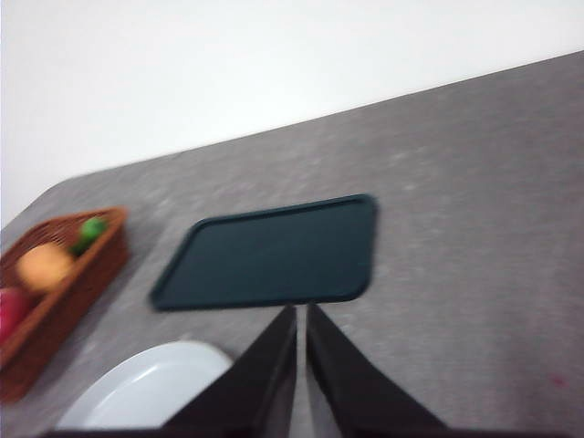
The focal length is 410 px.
In the gripper's forward direction, the gap from the tips to the black tray near column 274, row 251 measures 32.7 cm.
For the fingers to line up with the black tray near column 274, row 251, the hand should shift 2.9 cm left.
